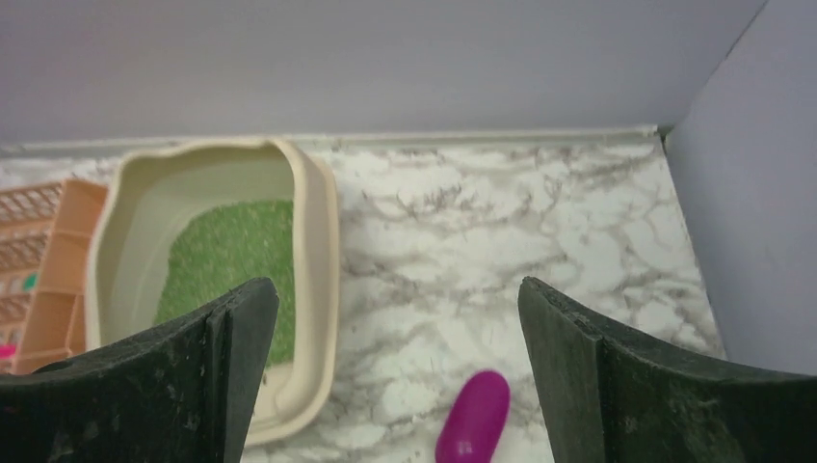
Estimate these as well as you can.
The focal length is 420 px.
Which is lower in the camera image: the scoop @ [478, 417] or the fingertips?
the scoop @ [478, 417]
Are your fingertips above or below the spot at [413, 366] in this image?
above
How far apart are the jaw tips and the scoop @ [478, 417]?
0.346 m
